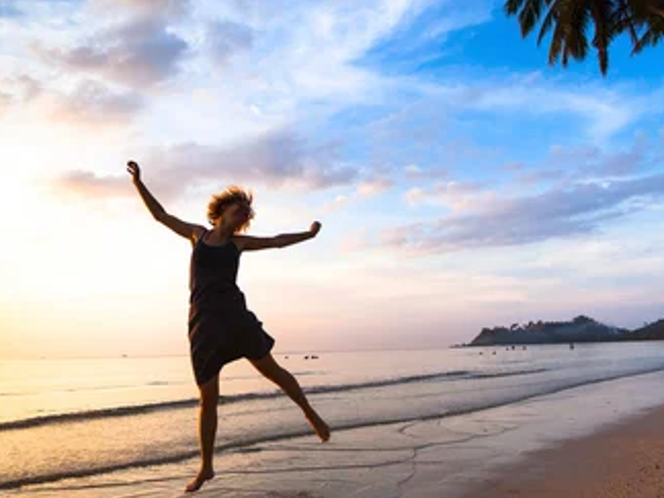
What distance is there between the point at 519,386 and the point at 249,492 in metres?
18.0

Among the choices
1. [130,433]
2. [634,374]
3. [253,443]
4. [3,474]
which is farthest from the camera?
[634,374]

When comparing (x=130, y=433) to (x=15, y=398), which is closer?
(x=130, y=433)

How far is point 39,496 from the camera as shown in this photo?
5107 millimetres

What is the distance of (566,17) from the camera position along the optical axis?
18.3 metres

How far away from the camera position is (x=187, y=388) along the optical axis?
26.7 m

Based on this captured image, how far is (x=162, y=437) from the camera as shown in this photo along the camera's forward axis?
32.4 ft

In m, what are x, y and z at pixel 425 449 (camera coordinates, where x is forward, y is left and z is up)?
(7.72, -1.24, -2.85)

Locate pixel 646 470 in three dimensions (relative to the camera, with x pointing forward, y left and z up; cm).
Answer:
(576, -301, -220)

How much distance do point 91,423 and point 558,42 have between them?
18.4 meters

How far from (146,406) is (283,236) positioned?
14.0 metres

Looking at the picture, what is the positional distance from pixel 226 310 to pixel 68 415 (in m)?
12.9

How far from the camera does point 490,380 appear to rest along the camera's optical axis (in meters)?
25.8

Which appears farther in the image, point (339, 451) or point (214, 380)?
point (339, 451)

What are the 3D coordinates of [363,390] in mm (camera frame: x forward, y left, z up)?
(21540, -1083, -5700)

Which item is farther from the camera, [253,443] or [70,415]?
[70,415]

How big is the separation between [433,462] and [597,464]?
1723 millimetres

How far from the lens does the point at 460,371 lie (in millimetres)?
35030

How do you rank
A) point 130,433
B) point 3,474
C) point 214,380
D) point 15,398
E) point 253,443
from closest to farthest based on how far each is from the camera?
point 214,380
point 3,474
point 253,443
point 130,433
point 15,398

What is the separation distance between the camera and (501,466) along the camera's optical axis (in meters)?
6.52

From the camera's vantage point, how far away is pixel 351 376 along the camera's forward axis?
3515 centimetres

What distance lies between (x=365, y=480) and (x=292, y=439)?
3.46m

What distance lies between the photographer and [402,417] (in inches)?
481
